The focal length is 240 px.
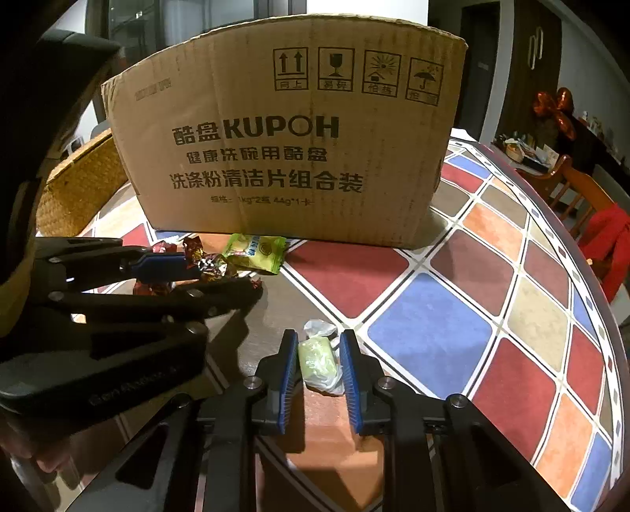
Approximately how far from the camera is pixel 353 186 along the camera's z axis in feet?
0.454

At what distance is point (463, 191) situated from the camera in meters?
0.245

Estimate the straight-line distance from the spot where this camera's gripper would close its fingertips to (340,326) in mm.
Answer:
15

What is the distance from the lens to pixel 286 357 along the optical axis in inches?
3.65

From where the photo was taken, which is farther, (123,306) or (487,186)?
(487,186)

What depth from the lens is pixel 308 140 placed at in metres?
0.118

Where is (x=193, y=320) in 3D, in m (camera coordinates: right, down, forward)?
(-0.050, 0.020, 0.087)

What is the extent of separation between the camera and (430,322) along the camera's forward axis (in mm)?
137

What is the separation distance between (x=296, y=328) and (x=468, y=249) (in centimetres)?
15.7

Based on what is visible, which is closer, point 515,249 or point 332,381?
point 332,381

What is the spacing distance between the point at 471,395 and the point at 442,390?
2.1 centimetres

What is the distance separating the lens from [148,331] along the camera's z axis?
6.0cm

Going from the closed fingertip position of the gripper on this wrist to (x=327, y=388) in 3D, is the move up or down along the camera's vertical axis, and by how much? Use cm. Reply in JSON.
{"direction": "down", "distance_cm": 2.0}

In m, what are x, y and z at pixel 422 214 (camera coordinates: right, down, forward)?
(0.069, -0.038, 0.147)

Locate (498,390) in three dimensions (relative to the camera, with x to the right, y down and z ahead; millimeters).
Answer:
(109, 72, 103)

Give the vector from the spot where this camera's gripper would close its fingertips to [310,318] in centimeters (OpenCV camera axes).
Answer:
(-0.6, -0.9, 1.1)

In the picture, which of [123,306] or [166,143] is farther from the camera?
[166,143]

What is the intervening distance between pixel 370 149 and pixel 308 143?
0.112 ft

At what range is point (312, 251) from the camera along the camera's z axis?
17.6cm

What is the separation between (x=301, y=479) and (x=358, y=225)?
6.13 inches

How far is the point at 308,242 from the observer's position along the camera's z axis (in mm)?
182

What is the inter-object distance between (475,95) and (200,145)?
10.334ft

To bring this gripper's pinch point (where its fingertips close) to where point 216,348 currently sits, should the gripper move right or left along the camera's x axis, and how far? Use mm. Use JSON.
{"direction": "left", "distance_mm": 59}

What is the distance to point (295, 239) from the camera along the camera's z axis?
0.184 metres

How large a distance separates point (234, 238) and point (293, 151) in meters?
0.082

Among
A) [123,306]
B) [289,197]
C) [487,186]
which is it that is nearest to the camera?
[123,306]

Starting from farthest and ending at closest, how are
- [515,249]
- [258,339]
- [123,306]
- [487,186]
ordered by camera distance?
[487,186], [515,249], [258,339], [123,306]
